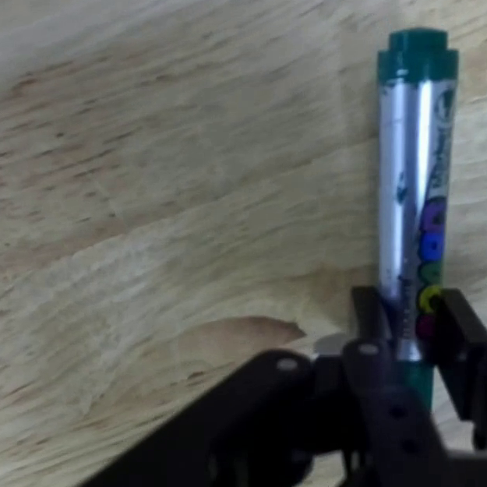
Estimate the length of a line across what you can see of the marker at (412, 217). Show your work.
Physical size: about 1.8 cm
Endpoints: (378, 216), (445, 218)
Size in pixels = sqrt((445 - 378)^2 + (218 - 216)^2) = 67 px
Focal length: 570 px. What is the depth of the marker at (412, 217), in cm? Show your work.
Distance = focal length * physical size / size in pixels = 570 * 1.8 / 67 = 15.3 cm
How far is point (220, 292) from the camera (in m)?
0.177
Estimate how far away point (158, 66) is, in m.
0.161
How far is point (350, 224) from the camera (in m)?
0.172
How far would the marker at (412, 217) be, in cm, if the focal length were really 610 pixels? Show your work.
Distance = focal length * physical size / size in pixels = 610 * 1.8 / 67 = 16.4 cm
